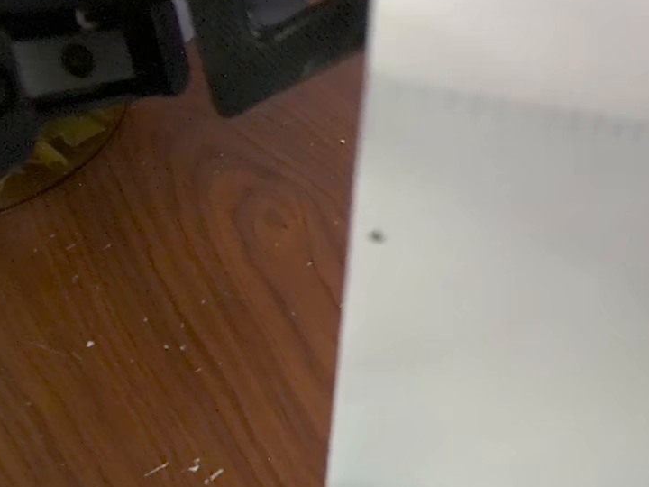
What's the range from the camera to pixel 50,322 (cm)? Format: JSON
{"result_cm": 38.7}

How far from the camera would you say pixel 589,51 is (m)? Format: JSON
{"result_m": 0.058}

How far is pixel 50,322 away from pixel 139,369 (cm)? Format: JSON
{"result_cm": 6.1}

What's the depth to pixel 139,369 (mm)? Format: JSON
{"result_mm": 354}

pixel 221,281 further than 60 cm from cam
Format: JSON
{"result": false}

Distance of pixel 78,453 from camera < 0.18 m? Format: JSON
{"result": false}

